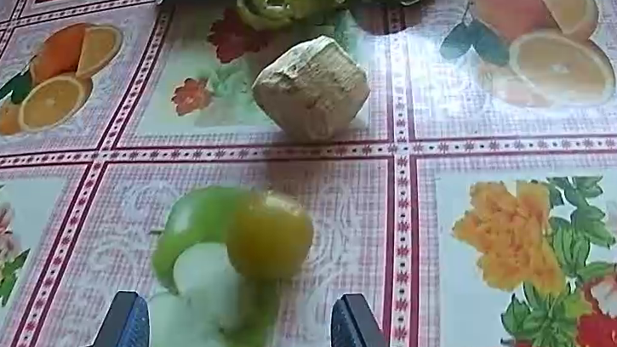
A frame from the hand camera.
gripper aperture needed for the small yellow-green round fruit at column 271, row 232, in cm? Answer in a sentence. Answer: From the image, the width of the small yellow-green round fruit at column 271, row 232 is estimated at 2.5 centimetres.
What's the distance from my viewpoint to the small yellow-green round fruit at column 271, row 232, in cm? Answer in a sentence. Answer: From the lens, the small yellow-green round fruit at column 271, row 232 is about 15.1 centimetres away.
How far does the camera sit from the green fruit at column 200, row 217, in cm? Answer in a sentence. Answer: The green fruit at column 200, row 217 has a depth from the camera of 18.7 centimetres.
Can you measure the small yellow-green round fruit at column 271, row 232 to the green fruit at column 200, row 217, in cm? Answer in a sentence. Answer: Measured point to point, the small yellow-green round fruit at column 271, row 232 and the green fruit at column 200, row 217 are 4.2 centimetres apart.
